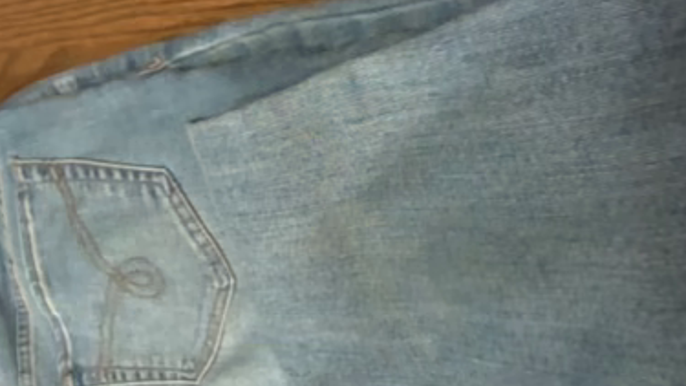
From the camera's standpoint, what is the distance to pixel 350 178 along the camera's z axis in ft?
0.76

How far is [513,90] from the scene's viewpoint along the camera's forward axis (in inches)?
7.69

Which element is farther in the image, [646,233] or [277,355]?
[277,355]

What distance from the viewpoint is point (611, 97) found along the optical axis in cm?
18.2

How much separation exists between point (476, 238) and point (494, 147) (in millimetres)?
32

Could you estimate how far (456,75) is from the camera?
0.20 m

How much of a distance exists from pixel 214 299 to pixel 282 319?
4.2cm

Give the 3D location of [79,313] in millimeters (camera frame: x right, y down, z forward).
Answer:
(-158, 72, 333)

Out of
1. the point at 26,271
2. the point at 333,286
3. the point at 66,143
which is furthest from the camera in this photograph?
the point at 26,271

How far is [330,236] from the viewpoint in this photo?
0.796ft

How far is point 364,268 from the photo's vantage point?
0.782ft

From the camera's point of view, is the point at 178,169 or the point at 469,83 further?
the point at 178,169

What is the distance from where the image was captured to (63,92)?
0.31 metres

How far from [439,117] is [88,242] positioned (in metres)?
0.21

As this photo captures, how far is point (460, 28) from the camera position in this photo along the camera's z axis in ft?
0.65

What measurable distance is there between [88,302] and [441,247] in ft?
0.71

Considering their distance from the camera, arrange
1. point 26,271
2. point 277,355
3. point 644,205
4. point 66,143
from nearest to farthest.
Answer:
point 644,205 → point 277,355 → point 66,143 → point 26,271

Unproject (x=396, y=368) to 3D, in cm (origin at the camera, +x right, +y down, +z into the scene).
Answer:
(2.1, 7.0, 23.9)

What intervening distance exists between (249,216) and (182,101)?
6.2 centimetres

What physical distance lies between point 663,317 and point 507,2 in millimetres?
104

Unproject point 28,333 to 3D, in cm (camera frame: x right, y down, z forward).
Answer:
(-20.6, 9.2, 35.9)

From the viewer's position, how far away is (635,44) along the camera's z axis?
0.18 m

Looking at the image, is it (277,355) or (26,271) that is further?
(26,271)
